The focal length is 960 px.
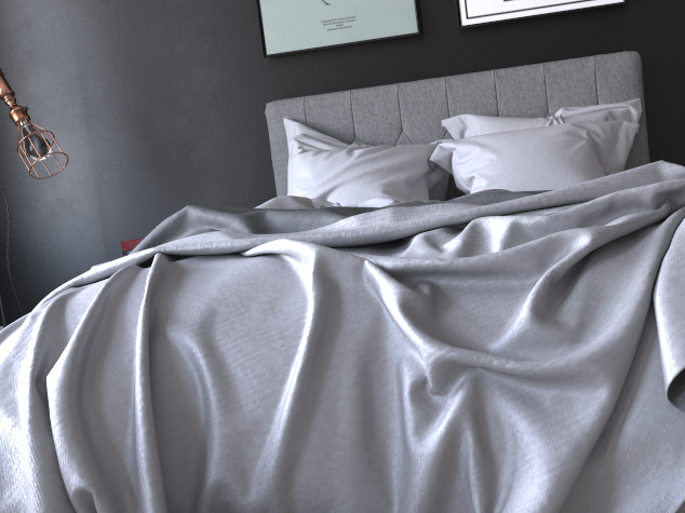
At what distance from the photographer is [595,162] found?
155 inches

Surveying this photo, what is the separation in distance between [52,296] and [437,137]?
2.38 metres

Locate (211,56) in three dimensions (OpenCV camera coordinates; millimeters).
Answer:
(-657, -1003, 4922)

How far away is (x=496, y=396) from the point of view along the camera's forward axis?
1.89 metres

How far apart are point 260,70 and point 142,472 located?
324 cm

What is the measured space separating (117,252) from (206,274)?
2893 millimetres

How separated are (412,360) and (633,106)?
275 centimetres

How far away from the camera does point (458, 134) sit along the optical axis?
4459mm

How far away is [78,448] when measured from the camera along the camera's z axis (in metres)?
1.97

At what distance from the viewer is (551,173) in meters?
3.85

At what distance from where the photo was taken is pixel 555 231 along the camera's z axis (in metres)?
2.13

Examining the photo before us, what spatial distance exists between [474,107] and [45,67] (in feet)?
7.40

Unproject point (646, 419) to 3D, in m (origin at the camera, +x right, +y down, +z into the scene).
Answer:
(0.58, 0.31, 1.80)

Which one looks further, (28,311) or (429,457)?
(28,311)

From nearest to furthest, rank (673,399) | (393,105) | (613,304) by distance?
1. (673,399)
2. (613,304)
3. (393,105)

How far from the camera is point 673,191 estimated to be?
211 centimetres

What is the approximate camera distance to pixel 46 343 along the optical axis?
7.27ft

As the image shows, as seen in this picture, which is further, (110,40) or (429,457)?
(110,40)

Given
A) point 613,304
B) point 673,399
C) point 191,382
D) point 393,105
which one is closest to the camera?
point 673,399

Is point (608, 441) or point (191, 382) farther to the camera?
point (191, 382)

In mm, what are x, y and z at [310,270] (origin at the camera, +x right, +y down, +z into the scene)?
(-70, 32, 2132)

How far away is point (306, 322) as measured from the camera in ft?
6.93

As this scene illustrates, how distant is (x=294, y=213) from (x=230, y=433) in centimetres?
85
